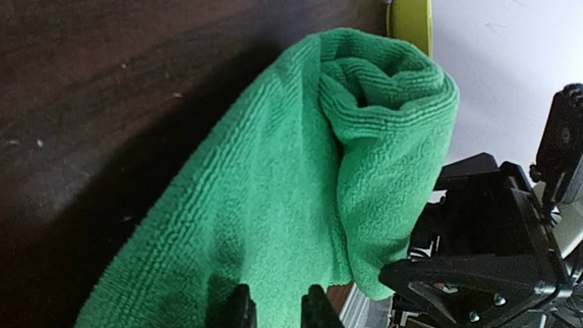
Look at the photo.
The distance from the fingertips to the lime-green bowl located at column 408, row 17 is 34 centimeters.
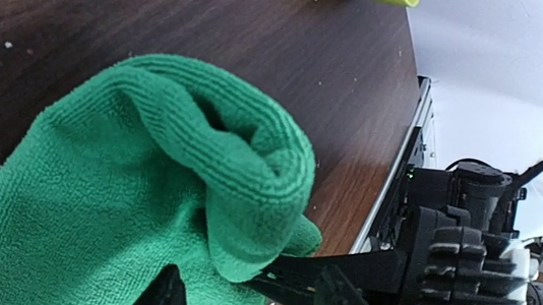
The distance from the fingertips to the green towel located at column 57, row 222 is 6 centimeters.
